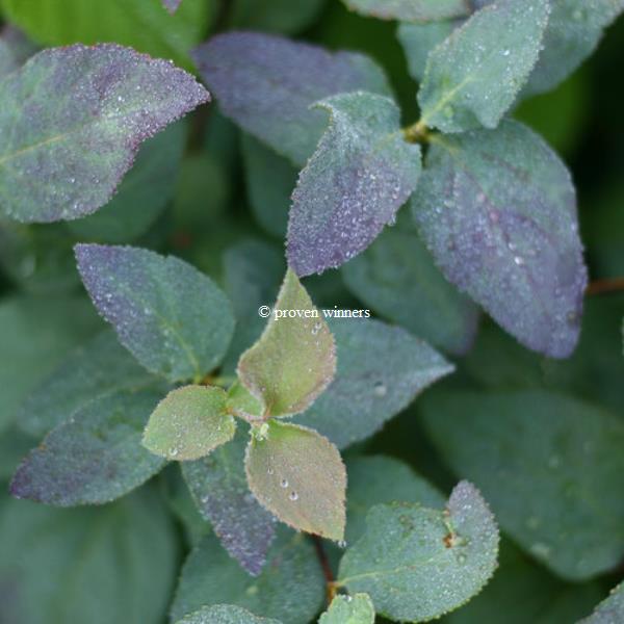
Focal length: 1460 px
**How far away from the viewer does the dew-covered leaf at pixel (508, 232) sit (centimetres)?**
28.6 cm

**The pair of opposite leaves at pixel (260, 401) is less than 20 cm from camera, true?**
nope

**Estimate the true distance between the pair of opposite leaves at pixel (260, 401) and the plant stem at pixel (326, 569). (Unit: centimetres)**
4.8 cm

